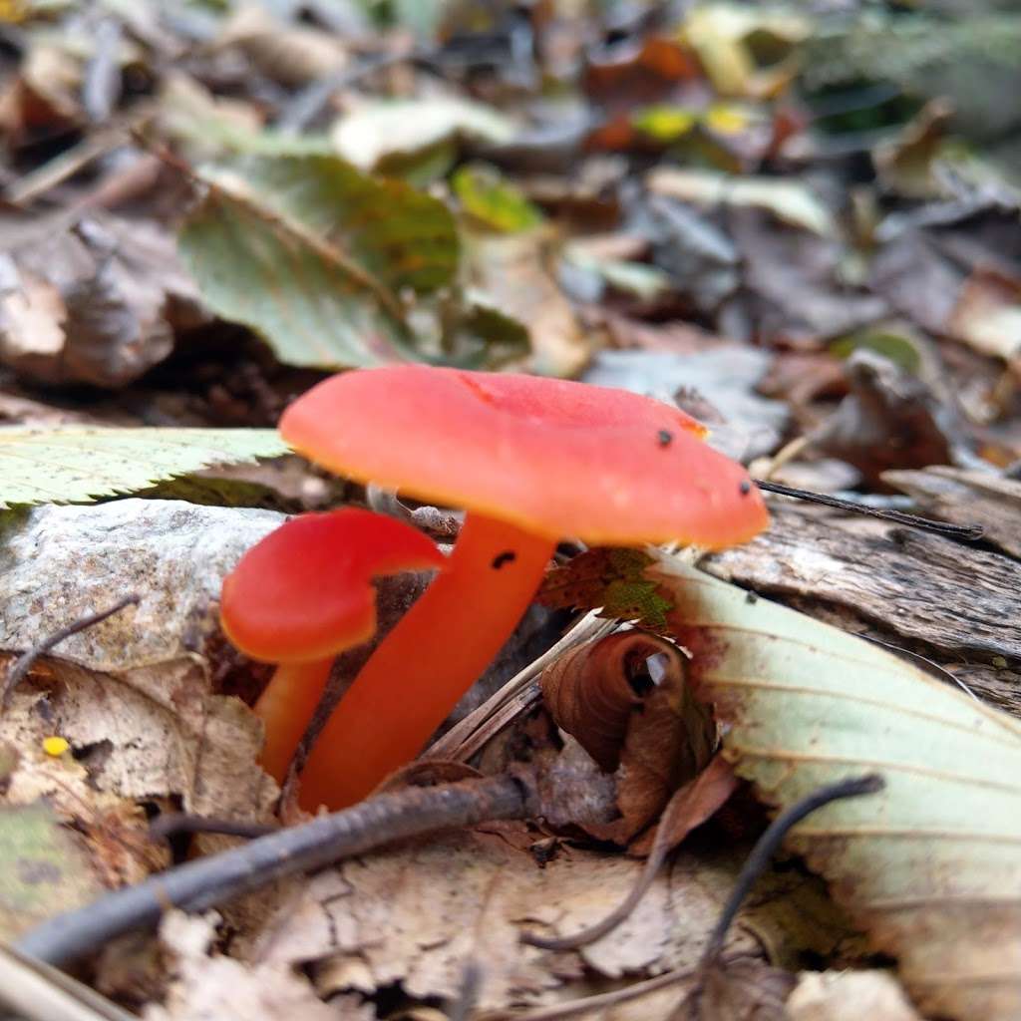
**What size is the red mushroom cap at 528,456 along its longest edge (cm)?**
3.9 cm.

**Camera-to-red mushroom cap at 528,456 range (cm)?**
12.2 cm.

